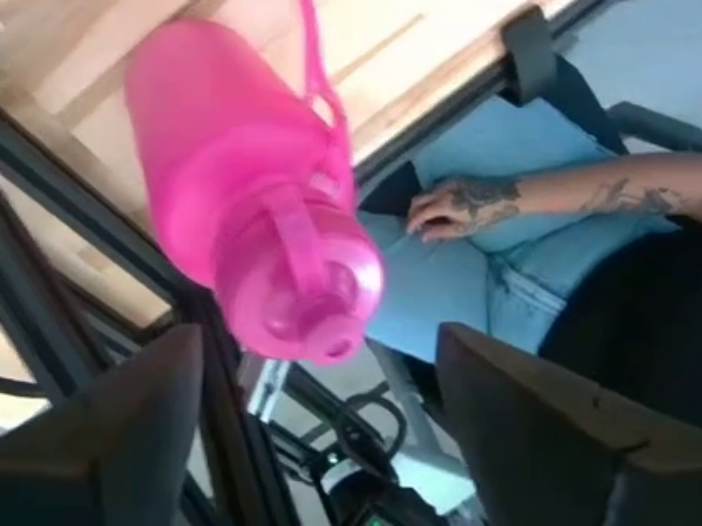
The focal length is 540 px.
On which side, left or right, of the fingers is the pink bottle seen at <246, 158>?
Left

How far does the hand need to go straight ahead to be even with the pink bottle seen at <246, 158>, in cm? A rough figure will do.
7 cm

